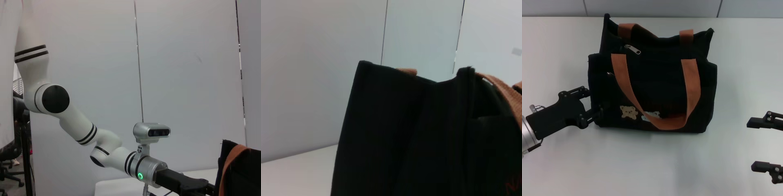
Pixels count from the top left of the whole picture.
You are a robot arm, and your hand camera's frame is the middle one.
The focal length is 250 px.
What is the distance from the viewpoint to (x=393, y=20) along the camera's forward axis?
0.579 m

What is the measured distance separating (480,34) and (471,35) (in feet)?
0.091

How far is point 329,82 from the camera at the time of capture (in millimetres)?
520

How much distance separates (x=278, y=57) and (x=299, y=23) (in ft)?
0.230

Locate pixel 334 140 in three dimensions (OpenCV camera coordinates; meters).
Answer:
(-0.125, 0.095, 0.573)

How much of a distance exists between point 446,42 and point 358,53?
36.8cm

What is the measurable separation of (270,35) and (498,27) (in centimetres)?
67.2

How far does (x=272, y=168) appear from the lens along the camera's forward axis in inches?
17.84

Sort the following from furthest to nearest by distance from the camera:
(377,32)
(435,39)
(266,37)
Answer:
(435,39), (377,32), (266,37)

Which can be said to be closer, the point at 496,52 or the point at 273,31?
the point at 273,31

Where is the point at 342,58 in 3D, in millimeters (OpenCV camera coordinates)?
(-98, -86, 524)

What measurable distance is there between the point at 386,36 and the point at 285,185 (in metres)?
0.366

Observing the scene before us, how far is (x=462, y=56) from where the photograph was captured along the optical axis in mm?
847

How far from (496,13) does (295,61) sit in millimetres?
641

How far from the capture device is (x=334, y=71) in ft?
1.710

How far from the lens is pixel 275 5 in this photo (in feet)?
1.325

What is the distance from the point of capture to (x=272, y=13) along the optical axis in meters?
0.404

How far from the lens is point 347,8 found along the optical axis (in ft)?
1.604

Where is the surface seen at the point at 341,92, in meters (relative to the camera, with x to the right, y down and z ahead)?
(-0.103, -0.016, 0.548)

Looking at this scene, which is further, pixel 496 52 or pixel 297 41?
pixel 496 52

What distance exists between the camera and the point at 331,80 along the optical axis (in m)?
0.523

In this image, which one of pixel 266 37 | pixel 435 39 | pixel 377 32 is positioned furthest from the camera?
pixel 435 39

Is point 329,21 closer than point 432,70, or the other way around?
point 329,21
